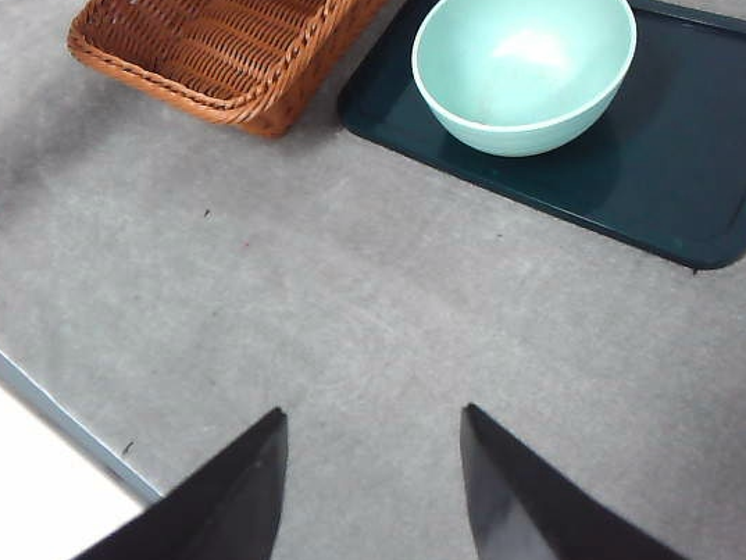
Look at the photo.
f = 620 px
Q: For the next grasp on the bowl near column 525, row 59, shift left or shift right? Tell me briefly.
A: From what I can see, right.
Q: Give the two-axis move, ignoring depth, that centers the gripper on the basket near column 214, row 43. Roughly is fine. Tell me briefly.
A: Shift 12 cm to the left and 6 cm up.
Q: Distance of the bowl from the lens? Roughly is fine. Tell me briefly.
A: Around 40 cm.
